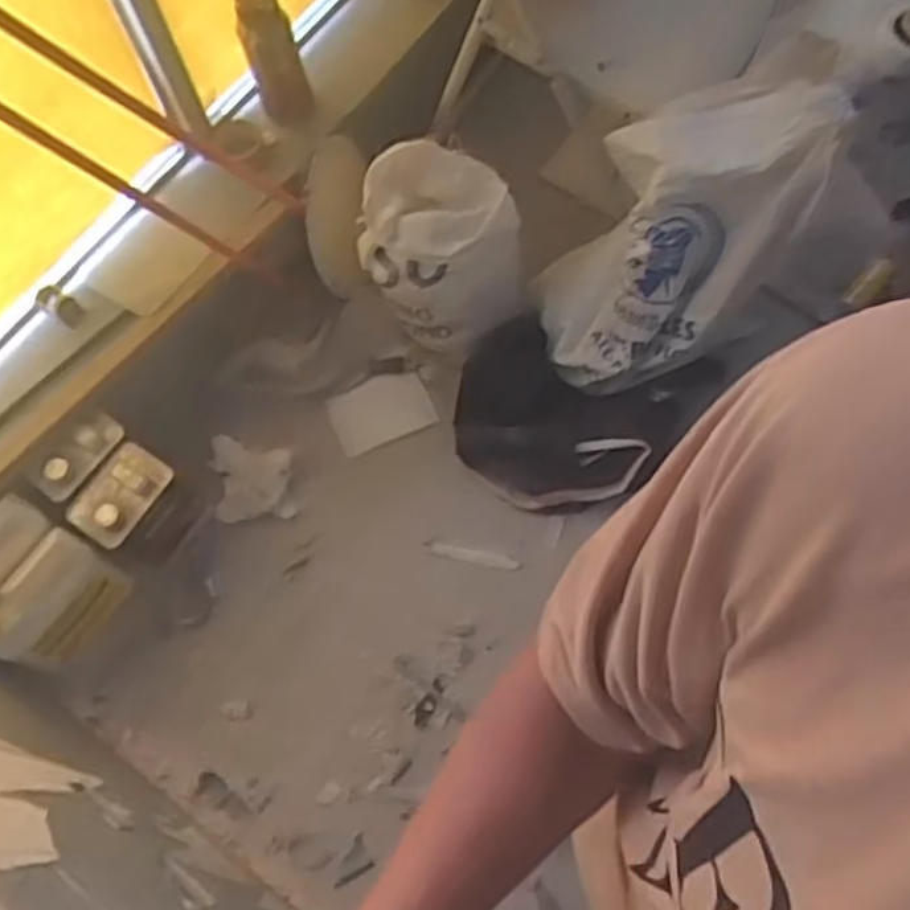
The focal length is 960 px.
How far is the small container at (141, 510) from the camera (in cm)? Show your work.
Edges: (92, 477), (178, 546)
Real size ≈ 18.6 cm
Apparent size = sqrt((178 - 92)^2 + (546 - 477)^2) = 110 px
Distance = focal length * real size / apparent size = 960 * 18.6 / 110 = 162.3 cm
